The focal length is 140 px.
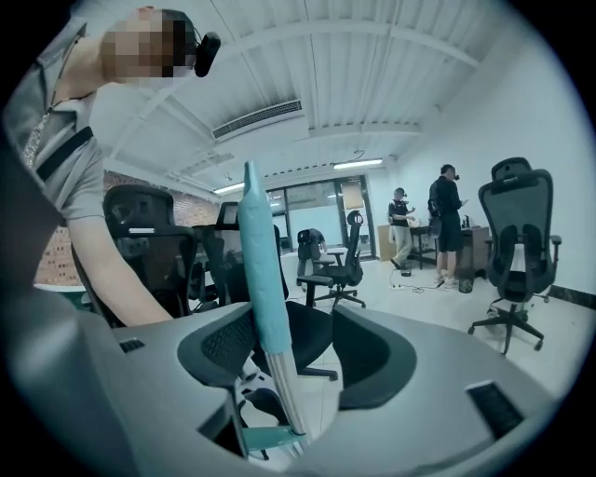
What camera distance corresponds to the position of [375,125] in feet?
6.748

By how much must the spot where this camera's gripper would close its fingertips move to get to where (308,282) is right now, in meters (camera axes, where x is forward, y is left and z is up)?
(0.687, -0.096, -0.219)

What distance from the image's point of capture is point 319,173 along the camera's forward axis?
3.922 m

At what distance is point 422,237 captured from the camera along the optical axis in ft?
7.530

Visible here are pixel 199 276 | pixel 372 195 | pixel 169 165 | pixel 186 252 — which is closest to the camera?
pixel 186 252

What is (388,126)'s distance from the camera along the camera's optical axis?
2007 millimetres

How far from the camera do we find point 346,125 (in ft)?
7.104

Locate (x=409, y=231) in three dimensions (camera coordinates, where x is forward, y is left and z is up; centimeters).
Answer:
(247.4, -244.0, 9.8)

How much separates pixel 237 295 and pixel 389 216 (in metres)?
3.227

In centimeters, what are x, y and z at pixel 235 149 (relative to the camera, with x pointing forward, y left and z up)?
(217.2, 103.5, 154.3)

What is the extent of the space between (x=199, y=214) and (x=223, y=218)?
377.6 centimetres

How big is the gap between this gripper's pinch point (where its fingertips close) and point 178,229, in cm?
62.0

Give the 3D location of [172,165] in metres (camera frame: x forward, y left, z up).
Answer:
(2.394, 2.720, 1.599)

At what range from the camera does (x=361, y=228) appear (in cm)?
397.9

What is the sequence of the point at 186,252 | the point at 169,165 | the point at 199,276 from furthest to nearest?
the point at 169,165, the point at 199,276, the point at 186,252

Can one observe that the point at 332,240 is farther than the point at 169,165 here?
Yes

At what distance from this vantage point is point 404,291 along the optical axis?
159.7 centimetres

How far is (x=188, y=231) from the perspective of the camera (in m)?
0.549

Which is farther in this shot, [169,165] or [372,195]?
[372,195]

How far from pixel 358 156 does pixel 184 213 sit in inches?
193.94

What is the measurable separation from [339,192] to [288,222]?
1854mm

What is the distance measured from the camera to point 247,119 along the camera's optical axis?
62.86 inches

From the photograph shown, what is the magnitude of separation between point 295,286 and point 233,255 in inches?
81.49

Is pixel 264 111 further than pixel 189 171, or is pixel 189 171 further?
pixel 189 171

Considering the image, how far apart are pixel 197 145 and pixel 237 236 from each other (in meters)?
2.602

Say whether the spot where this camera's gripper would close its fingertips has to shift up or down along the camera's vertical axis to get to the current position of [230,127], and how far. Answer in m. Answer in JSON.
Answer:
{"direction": "up", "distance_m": 1.653}

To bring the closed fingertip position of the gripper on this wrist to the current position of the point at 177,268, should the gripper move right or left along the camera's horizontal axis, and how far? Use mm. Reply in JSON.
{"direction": "left", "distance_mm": 518}
